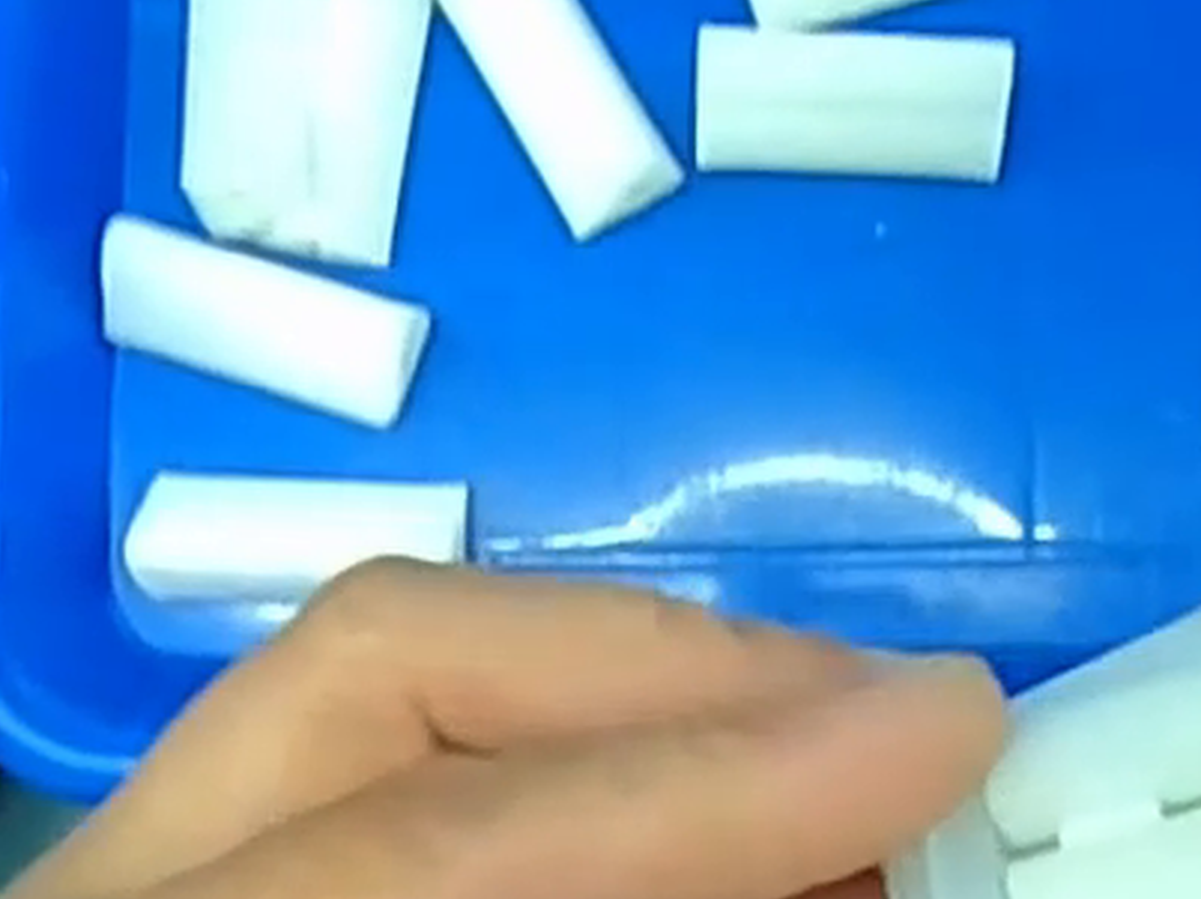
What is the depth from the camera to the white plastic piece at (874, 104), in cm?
28.3
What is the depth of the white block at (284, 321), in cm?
28.0
